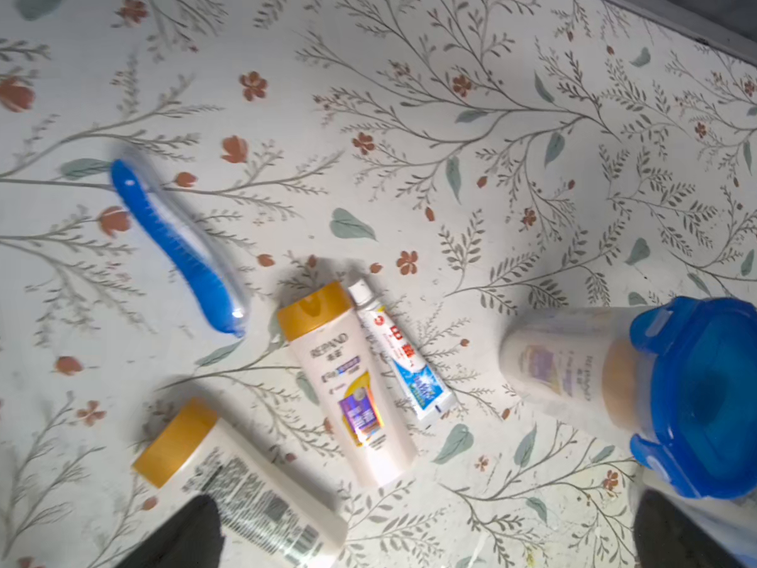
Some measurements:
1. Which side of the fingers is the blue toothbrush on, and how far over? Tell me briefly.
About 0.120 meters left, I think.
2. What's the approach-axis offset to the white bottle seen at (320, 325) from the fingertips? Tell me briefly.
I'd say 0.145 meters.
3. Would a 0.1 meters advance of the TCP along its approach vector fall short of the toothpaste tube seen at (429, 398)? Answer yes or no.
yes
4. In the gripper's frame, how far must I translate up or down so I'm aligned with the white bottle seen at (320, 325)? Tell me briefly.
It's 0.048 meters down in the gripper's frame.
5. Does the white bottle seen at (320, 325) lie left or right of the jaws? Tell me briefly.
Looks like left.
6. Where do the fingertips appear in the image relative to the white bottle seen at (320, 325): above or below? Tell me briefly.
In the image, the fingertips are below the white bottle seen at (320, 325).
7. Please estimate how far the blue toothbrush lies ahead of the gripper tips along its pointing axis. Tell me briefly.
0.148 meters.
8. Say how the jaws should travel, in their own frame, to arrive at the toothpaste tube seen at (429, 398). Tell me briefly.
Shift 0.006 meters right, 0.113 meters down and 0.159 meters forward.
